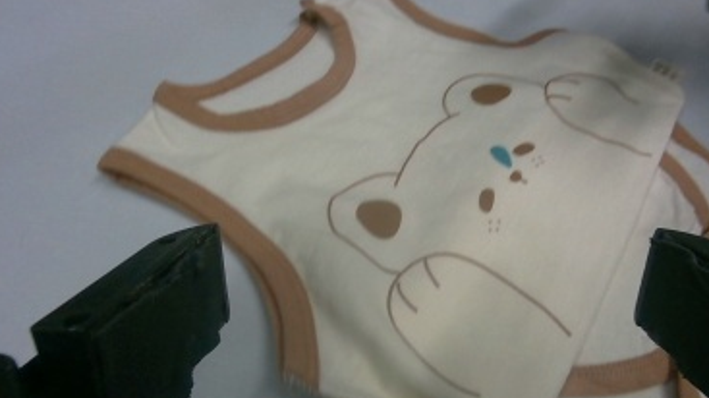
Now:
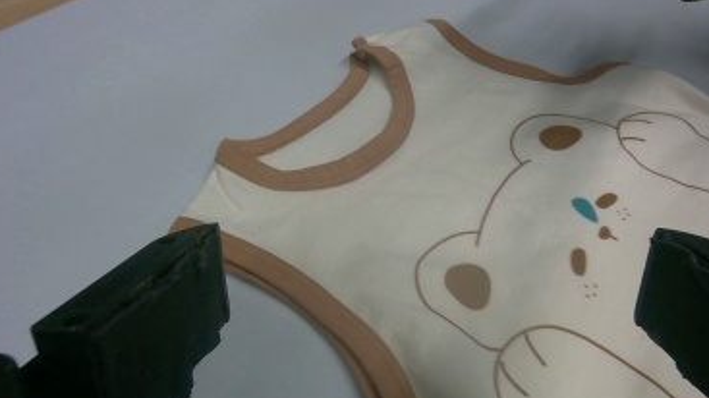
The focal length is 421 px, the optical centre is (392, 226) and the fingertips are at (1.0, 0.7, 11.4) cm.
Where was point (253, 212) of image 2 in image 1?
[185, 149]
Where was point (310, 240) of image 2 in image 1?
[236, 174]
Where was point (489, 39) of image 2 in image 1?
[437, 5]
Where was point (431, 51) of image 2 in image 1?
[378, 12]
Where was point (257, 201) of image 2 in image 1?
[191, 139]
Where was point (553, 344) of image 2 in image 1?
[449, 270]
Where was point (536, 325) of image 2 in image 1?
[436, 253]
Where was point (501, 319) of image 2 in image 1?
[405, 247]
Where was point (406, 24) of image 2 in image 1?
out of view
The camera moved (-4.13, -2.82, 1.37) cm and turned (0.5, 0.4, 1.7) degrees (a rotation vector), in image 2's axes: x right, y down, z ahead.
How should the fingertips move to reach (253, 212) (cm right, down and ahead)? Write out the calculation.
Match in image 1: (185, 149)
Lens distortion: small
Corrected for the turn = (185, 149) rotated by (-0.5, -0.4, -1.7) degrees = (180, 159)
Parallax in x = 180 - 253 = -73 px
Pixels from centre = 180 - 392 = -212 px
Depth = (focal length * move right - pixels from centre * move ahead) / parallax = (421 * (-4.13) - (-212) * 1.37) / (-73) = (-1738.73 - (-290.44)) / (-73) = -1448.29 / (-73) = 19.8 cm
Right of the camera = (x - centre x) * depth / focal length = (253 - 392) * 19.8 / 421 = -6.5 cm
Down from the camera = (y - centre y) * depth / focal length = (212 - 226) * 19.8 / 421 = -0.7 cm
From the fingertips = (right, down, depth) - fingertips = (-6.5, -0.7, 19.8) - (1.0, 0.7, 11.4) = (-7.5, -1.4, 8.4) cm
Is that point where the fingertips would close? no
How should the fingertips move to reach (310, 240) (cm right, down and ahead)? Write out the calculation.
Match in image 1: (236, 174)
Lens distortion: small
Corrected for the turn = (236, 174) rotated by (-0.5, -0.4, -1.7) degrees = (231, 182)
Parallax in x = 231 - 310 = -79 px
Pixels from centre = 231 - 392 = -161 px
Depth = (focal length * move right - pixels from centre * move ahead) / parallax = (421 * (-4.13) - (-161) * 1.37) / (-79) = (-1738.73 - (-220.57)) / (-79) = -1518.16 / (-79) = 19.2 cm
Right of the camera = (x - centre x) * depth / focal length = (310 - 392) * 19.2 / 421 = -3.7 cm
Down from the camera = (y - centre y) * depth / focal length = (240 - 226) * 19.2 / 421 = 0.6 cm
From the fingertips = (right, down, depth) - fingertips = (-3.7, 0.6, 19.2) - (1.0, 0.7, 11.4) = (-4.7, -0.1, 7.8) cm
Is that point where the fingertips would close? no
